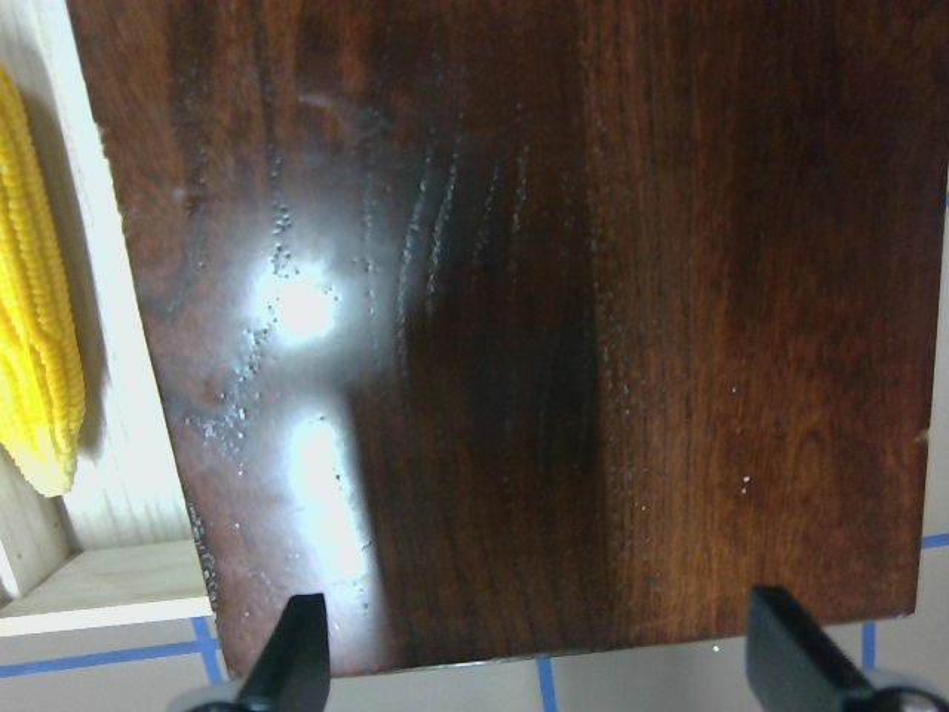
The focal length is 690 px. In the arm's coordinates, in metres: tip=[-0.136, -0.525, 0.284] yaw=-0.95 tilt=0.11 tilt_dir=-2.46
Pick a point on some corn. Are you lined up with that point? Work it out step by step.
Corn: pixel (40, 370)
Where the gripper would land: (515, 483)
Error right in the picture ~ -0.199 m
Error up in the picture ~ 0.026 m
Picture right, in the arm's axes = (cos(yaw), sin(yaw)) = (cos(-0.95), sin(-0.95)) = (0.582, -0.813)
Picture up, in the arm's axes = (-sin(yaw), cos(yaw)) = (0.813, 0.582)
Move = error right * picture right + error up * picture up = -0.199 * (0.582, -0.813) + 0.026 * (0.813, 0.582) = (-0.095, 0.177) m
Goal = tip + move = (-0.136, -0.525) + (-0.095, 0.177) = (-0.231, -0.348) m
Distance to move = sqrt((-0.095)**2 + 0.177**2) = 0.201 m
Lined up (within 0.02 m)? 0.201 >= 0.02, so no
